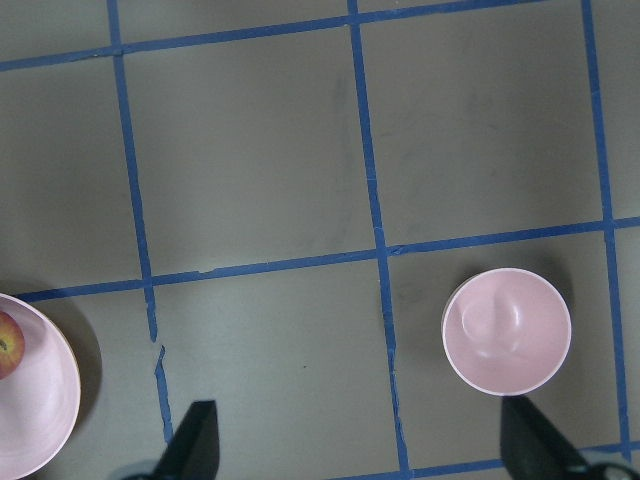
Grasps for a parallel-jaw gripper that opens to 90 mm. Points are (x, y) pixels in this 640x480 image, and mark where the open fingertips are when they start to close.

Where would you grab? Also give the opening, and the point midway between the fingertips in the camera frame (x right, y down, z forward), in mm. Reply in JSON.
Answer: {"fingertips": [[502, 339], [506, 398]], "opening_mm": 61, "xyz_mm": [185, 129, 469]}

